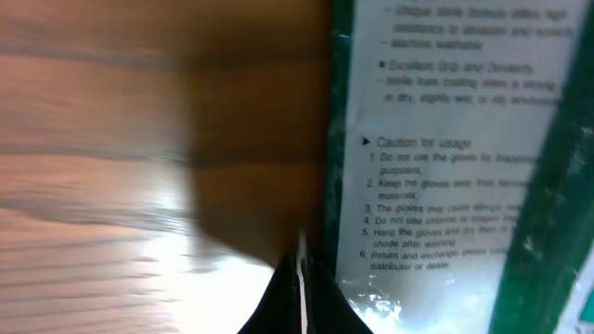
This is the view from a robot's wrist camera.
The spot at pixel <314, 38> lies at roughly 7.6 cm from the camera.
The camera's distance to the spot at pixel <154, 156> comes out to 8.2 cm.
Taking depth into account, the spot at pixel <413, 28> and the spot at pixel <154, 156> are 7.5 cm apart.
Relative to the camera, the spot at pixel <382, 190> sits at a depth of 8.8 cm.
